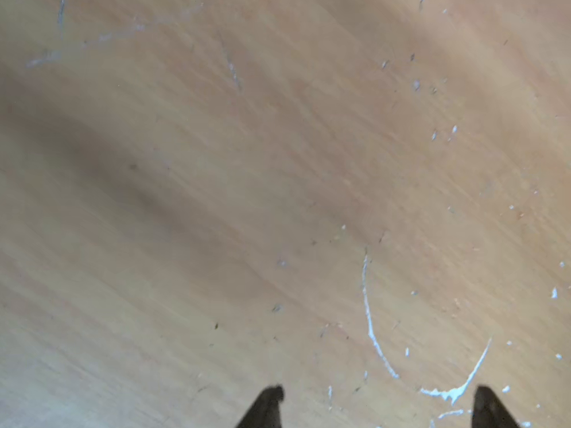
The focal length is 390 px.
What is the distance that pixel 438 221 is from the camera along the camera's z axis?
0.753 feet

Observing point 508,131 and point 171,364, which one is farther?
point 508,131

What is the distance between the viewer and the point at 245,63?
0.22 m

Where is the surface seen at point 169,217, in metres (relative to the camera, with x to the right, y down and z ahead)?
(-0.053, 0.001, 0.204)

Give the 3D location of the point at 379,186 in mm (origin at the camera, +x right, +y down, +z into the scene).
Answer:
(58, -16, 225)

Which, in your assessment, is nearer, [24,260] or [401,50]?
[24,260]

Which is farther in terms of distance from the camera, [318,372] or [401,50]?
[401,50]

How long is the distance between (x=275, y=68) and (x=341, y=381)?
165mm

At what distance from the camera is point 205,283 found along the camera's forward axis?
0.666ft

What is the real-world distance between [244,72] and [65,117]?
85 millimetres

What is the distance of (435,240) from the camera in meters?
0.23

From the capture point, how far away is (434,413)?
215 mm

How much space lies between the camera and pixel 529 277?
9.31 inches

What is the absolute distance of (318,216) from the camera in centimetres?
21.7

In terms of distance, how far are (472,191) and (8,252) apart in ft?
0.80

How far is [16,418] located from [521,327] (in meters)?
0.26

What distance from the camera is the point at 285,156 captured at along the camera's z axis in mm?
218

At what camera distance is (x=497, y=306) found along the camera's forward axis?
230mm

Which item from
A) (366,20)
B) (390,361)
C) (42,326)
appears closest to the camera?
(42,326)

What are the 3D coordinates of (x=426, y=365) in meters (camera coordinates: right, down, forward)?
(0.083, 0.082, 0.217)

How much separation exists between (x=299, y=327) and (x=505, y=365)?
135 mm

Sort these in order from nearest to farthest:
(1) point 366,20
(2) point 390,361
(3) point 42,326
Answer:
(3) point 42,326 → (2) point 390,361 → (1) point 366,20

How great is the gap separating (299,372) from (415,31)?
21.2cm
